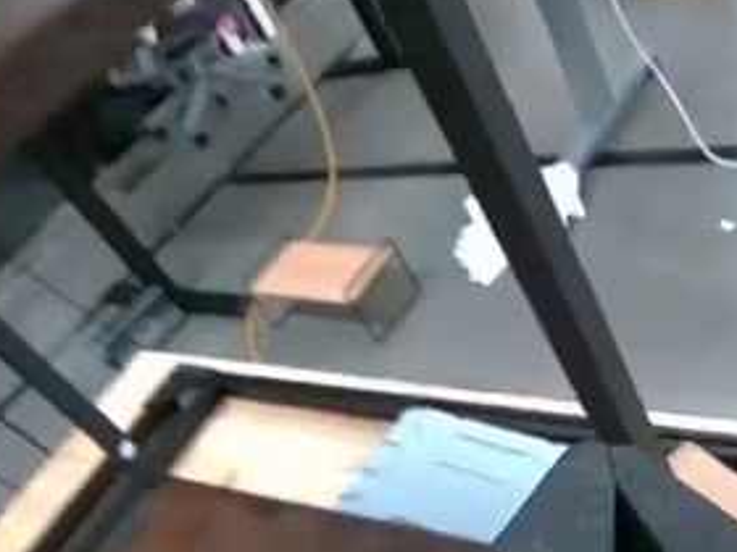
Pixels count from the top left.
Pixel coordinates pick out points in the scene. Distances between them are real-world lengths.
As the crow flies, point (343, 243) to point (330, 203) is 0.3 m.
As the crow flies, point (535, 127) to point (527, 337) is 0.9 m.
As the crow flies, point (251, 161) to point (601, 116) is 1.6 m.
